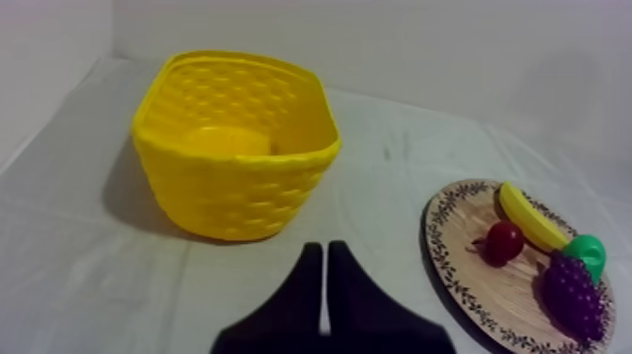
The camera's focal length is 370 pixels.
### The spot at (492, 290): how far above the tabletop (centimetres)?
Its height is 0.0 centimeters.

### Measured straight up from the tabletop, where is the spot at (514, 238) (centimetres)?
It's 4.2 centimeters up.

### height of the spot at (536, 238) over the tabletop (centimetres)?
It's 1.6 centimeters up.

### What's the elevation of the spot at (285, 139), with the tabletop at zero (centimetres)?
It's 1.8 centimeters up.

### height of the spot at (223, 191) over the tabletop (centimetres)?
Its height is 7.9 centimeters.

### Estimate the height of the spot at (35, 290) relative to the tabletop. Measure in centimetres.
Its height is 0.0 centimeters.

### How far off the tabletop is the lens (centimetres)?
It's 28.2 centimeters up.

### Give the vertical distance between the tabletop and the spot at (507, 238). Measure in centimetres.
It's 3.9 centimeters up.

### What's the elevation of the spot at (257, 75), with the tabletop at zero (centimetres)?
It's 8.4 centimeters up.

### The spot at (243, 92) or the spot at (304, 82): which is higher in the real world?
The spot at (304, 82) is higher.

